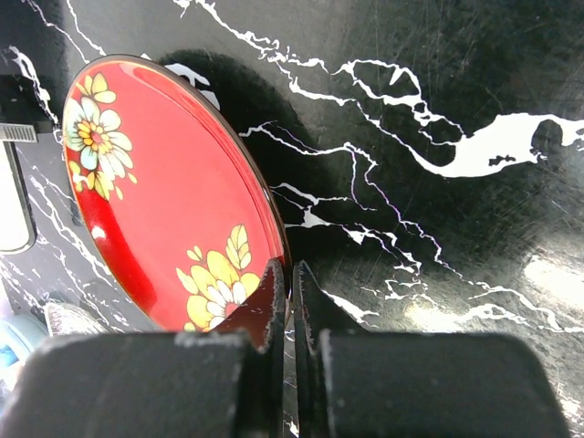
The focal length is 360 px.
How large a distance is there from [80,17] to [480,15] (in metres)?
0.184

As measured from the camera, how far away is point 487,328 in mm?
123

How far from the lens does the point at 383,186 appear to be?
0.123 meters

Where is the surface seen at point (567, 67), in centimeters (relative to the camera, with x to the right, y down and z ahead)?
(6.5, -3.7, 8.4)

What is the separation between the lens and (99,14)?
0.168 meters

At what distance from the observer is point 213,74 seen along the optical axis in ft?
0.473

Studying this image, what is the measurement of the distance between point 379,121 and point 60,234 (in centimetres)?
30.9

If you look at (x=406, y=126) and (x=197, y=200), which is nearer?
(x=406, y=126)

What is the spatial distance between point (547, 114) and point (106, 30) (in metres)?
0.186

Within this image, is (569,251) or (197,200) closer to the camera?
(569,251)

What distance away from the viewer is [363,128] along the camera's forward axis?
11.9cm

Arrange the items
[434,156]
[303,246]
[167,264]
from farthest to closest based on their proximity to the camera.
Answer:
[167,264], [303,246], [434,156]

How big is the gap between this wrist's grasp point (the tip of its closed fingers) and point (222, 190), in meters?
0.047

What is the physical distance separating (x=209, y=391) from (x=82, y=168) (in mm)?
217

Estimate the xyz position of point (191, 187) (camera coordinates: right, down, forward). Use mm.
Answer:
(-50, -17, 171)

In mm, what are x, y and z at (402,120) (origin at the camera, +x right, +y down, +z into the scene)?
(33, -32, 111)

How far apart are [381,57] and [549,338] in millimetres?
102

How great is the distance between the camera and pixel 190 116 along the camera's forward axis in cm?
14.6

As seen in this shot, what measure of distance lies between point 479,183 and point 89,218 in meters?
0.217

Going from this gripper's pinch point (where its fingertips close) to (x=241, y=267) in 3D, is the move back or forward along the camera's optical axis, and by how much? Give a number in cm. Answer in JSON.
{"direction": "forward", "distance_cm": 2.5}

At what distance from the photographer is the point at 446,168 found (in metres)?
0.109

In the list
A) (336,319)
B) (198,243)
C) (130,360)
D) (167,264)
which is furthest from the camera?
(167,264)

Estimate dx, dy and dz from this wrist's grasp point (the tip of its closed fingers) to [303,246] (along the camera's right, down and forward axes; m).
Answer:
(0.005, -0.009, 0.006)

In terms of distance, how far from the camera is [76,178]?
210 mm

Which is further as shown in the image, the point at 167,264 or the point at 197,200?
the point at 167,264

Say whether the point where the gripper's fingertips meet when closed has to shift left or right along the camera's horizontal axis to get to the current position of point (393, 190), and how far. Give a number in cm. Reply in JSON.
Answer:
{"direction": "right", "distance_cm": 3.5}

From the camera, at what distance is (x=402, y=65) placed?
0.104 m
